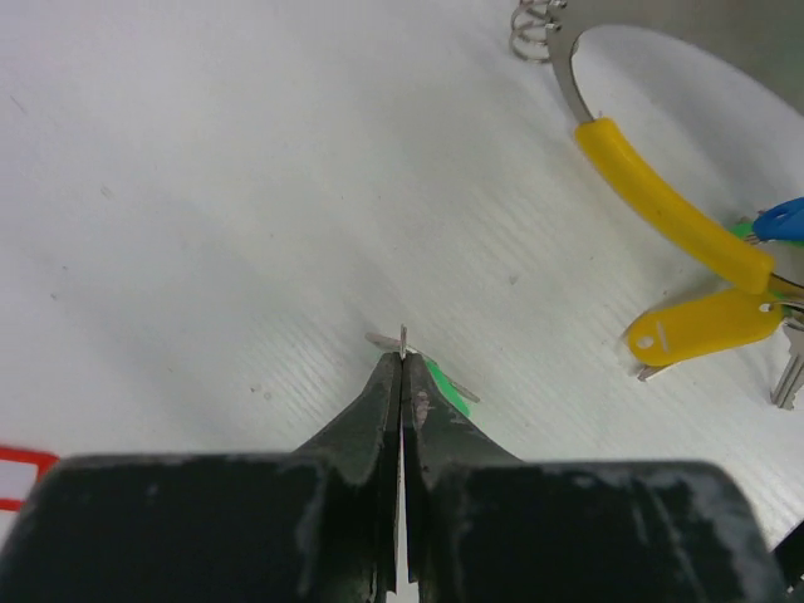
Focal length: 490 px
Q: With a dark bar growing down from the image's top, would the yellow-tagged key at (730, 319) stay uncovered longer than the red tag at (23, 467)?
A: no
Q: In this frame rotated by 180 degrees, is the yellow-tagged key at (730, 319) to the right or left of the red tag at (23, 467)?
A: left
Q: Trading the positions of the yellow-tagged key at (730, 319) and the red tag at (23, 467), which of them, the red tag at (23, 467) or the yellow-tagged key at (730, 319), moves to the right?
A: the red tag
